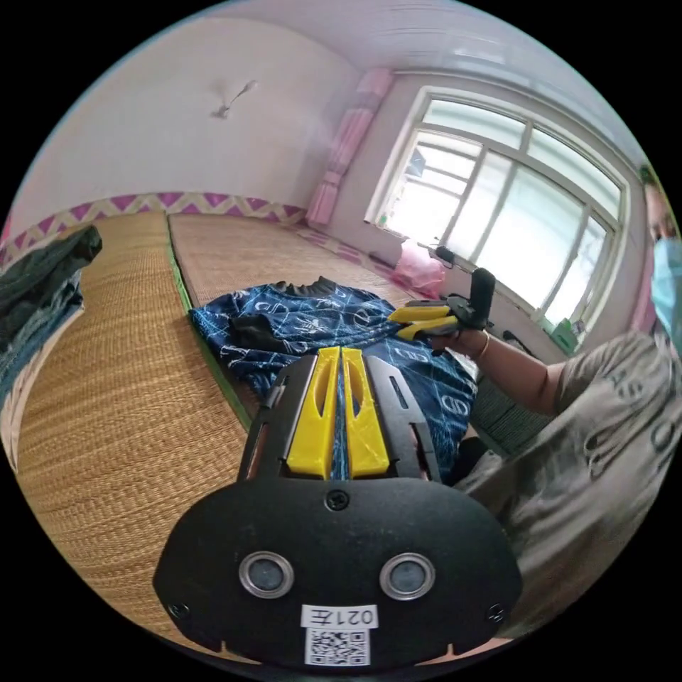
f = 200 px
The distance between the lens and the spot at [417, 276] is 1.4 m.
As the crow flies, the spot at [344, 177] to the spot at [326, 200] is 0.4 m.
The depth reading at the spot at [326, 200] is 2.1 m.
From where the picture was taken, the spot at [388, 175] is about 1.7 m away.
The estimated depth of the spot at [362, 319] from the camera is 0.6 m.
